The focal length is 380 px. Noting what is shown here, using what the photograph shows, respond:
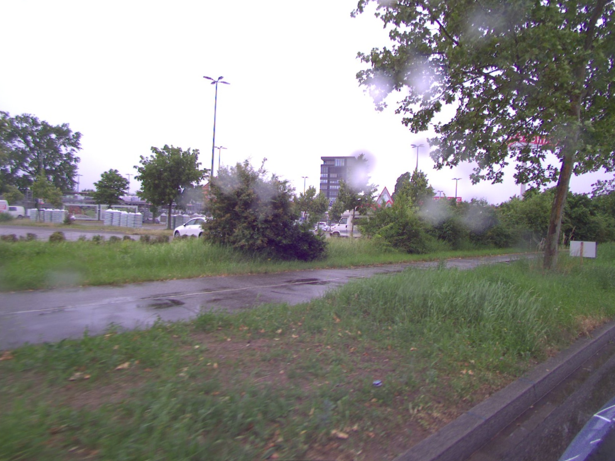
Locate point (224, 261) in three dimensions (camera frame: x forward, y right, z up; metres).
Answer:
(11.73, -2.56, -0.91)

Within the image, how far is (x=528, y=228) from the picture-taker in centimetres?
2518

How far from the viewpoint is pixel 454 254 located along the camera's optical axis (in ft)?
61.6

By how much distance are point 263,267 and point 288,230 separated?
8.28 feet

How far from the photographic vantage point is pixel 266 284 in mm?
8983

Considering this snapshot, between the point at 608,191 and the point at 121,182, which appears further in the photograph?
the point at 121,182

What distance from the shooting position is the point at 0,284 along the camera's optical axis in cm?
725

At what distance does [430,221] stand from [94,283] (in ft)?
57.4

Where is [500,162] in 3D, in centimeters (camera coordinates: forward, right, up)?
(1352, 673, 231)

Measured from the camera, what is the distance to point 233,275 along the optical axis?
34.1 ft

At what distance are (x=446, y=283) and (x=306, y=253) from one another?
836cm

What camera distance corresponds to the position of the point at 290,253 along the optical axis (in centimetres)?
1364

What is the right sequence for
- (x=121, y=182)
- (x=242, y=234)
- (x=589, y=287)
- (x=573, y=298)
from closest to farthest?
(x=573, y=298) → (x=589, y=287) → (x=242, y=234) → (x=121, y=182)

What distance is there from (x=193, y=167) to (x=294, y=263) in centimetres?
2227

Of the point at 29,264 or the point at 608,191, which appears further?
the point at 608,191

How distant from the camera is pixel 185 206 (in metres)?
32.1

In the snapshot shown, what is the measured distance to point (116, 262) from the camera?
9969mm

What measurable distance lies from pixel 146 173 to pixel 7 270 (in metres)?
24.8

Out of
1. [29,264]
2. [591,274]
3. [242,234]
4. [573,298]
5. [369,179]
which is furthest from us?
[369,179]

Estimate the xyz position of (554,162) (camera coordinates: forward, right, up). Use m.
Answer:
(12.44, 7.92, 2.12)

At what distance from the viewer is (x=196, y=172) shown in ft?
103

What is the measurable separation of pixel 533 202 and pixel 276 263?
22.6 m

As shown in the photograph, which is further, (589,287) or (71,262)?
(71,262)
